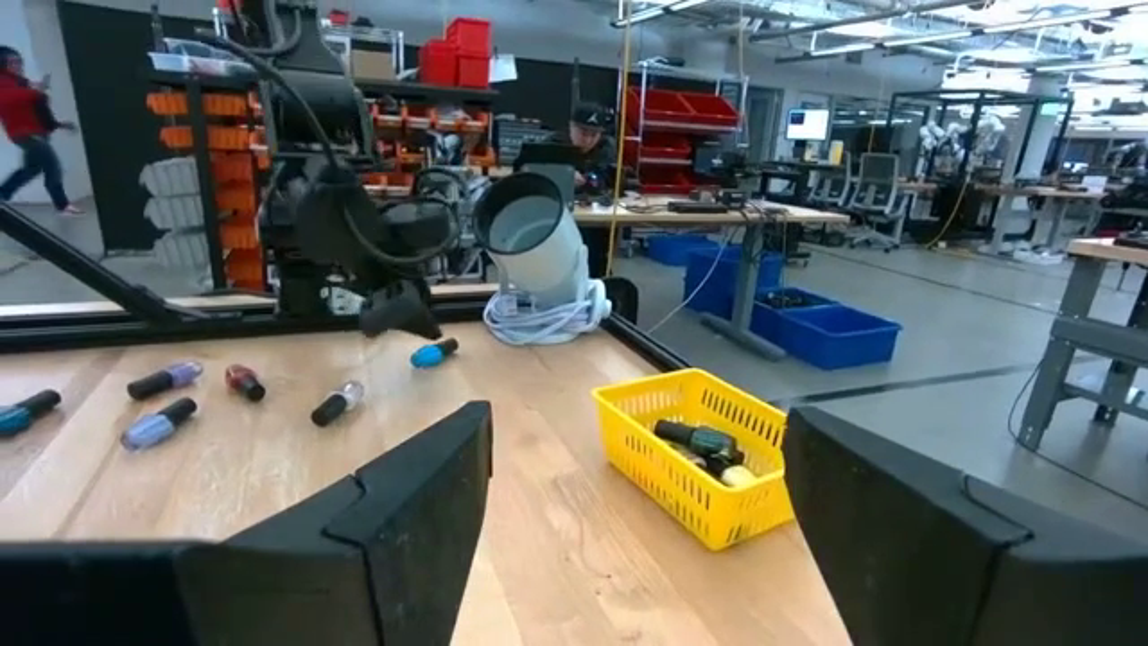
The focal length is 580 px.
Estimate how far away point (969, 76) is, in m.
5.16
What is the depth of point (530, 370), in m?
0.62
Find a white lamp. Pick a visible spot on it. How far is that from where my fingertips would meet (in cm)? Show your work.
Where the fingertips would meet: pixel (633, 424), depth ≈ 10.9 cm
White lamp: pixel (547, 305), depth ≈ 70.5 cm
Ahead = object depth - fingertip depth = 70.5 - 10.9 = 59.6 cm
Right of the fingertips ≈ -4.6 cm
Down from the fingertips ≈ -4.2 cm
Straight-line distance = √(ahead² + right² + down²) = √(59.6² + (-4.6)² + (-4.2)²) = 59.9 cm
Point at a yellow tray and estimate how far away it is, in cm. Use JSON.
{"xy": [727, 514], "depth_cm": 34.4}
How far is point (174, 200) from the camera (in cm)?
225.4
